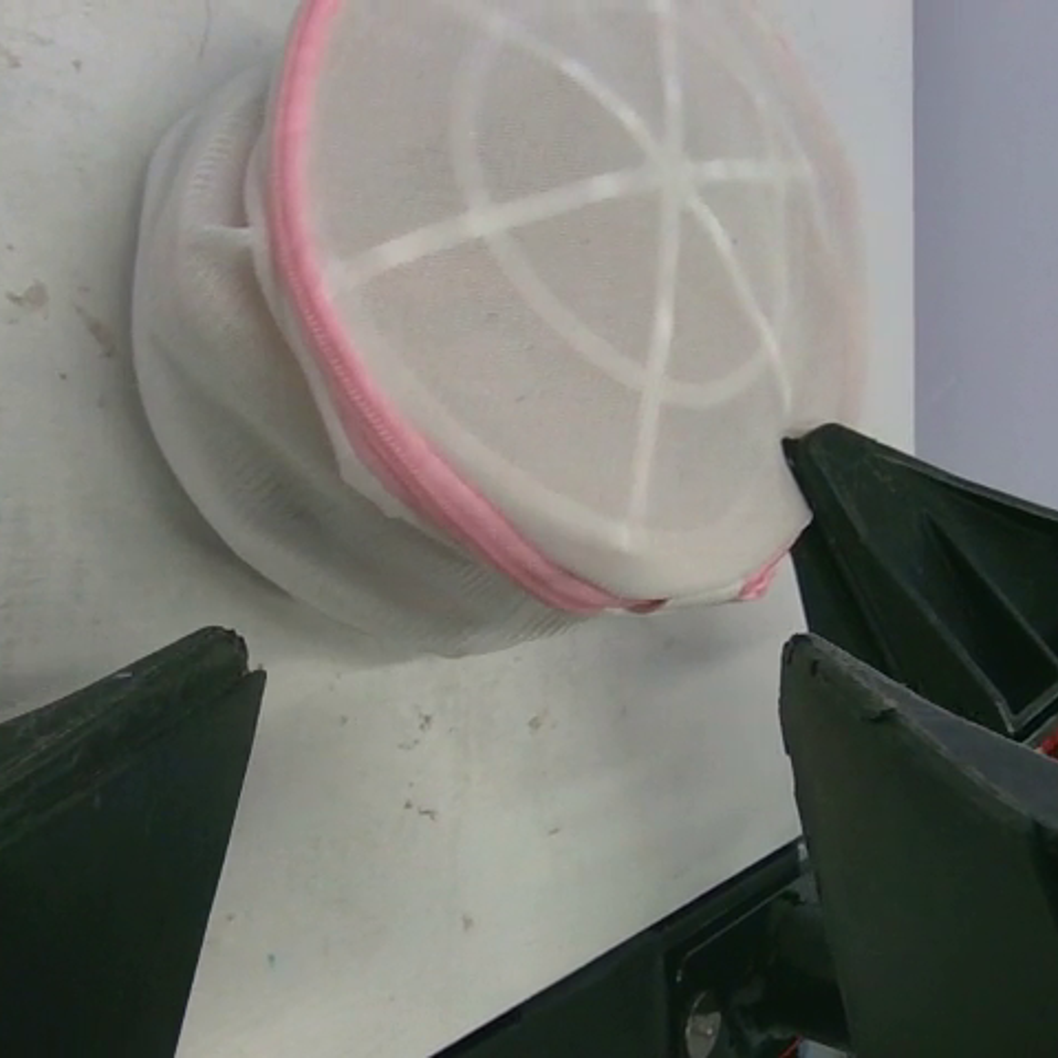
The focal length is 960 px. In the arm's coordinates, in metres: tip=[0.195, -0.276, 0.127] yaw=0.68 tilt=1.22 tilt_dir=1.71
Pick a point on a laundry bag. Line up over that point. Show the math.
Laundry bag: pixel (499, 320)
Going straight down, the gripper lands at: (116, 627)
Error right in the picture ≈ 0.012 m
Error up in the picture ≈ 0.057 m
Picture right, in the arm's axes = (cos(yaw), sin(yaw)) = (cos(0.68), sin(0.68)) = (0.778, 0.629)
Picture up, in the arm's axes = (-sin(yaw), cos(yaw)) = (-0.629, 0.778)
Move = error right × picture right + error up × picture up = 0.012 × (0.778, 0.629) + 0.057 × (-0.629, 0.778) = (-0.027, 0.052) m
Target = tip + move = (0.195, -0.276) + (-0.027, 0.052) = (0.168, -0.224) m
Length of the move = √((-0.027)² + 0.052²) = 0.059 m
Lined up before moving (within 0.02 m)? 0.059 ≥ 0.02, so no
